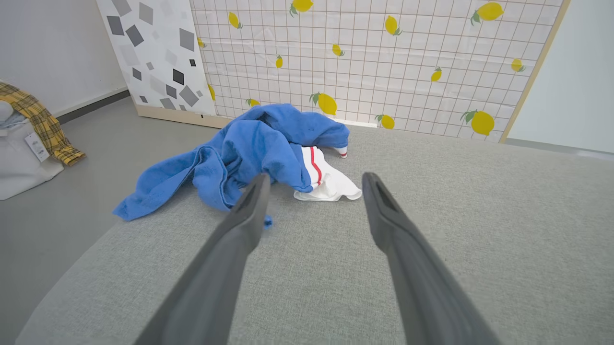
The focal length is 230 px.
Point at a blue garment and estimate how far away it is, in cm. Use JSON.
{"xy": [252, 147], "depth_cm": 30.2}
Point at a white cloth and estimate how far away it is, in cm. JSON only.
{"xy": [333, 186], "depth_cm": 28.9}
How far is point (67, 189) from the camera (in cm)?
89.2
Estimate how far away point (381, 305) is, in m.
0.196
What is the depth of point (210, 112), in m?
1.201
